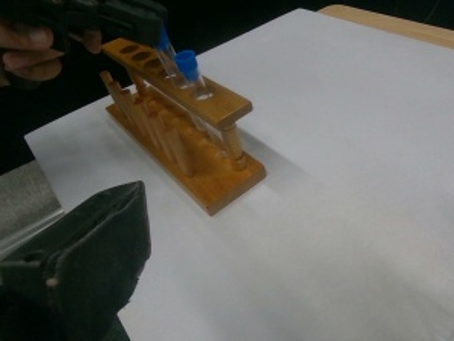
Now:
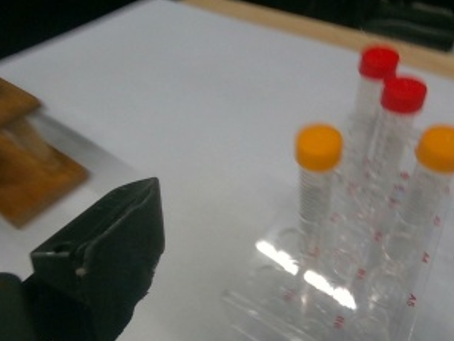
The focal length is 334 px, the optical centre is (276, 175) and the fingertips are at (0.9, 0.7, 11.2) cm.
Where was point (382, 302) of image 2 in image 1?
out of view
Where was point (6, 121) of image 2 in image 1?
[224, 118]
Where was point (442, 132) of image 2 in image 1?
out of view
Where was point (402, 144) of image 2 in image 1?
out of view
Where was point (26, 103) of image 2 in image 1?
[237, 102]
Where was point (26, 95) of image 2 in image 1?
[236, 96]
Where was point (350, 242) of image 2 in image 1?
out of view
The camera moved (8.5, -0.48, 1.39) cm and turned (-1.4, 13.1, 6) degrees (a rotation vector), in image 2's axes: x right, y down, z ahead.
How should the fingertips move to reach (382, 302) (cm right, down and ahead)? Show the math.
Same point in image 1: out of view, so can't triangulate
Depth by eye: about 14.7 cm
Right of the camera = (x - centre x) * depth / focal length = (382 - 276) * 14.7 / 334 = 4.7 cm
Down from the camera = (y - centre y) * depth / focal length = (302 - 175) * 14.7 / 334 = 5.6 cm
Offset = (right, down, depth) - fingertips = (4.7, 5.6, 14.7) - (0.9, 0.7, 11.2) = (3.8, 4.9, 3.5) cm
Between the fingers? no
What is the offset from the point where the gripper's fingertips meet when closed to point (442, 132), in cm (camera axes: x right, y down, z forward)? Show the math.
Same point in image 1: out of view, so can't triangulate
Depth by eye: about 14.4 cm
Right of the camera = (x - centre x) * depth / focal length = (442 - 276) * 14.4 / 334 = 7.2 cm
Down from the camera = (y - centre y) * depth / focal length = (132 - 175) * 14.4 / 334 = -1.9 cm
Offset = (right, down, depth) - fingertips = (7.2, -1.9, 14.4) - (0.9, 0.7, 11.2) = (6.3, -2.6, 3.2) cm
Between the fingers? no
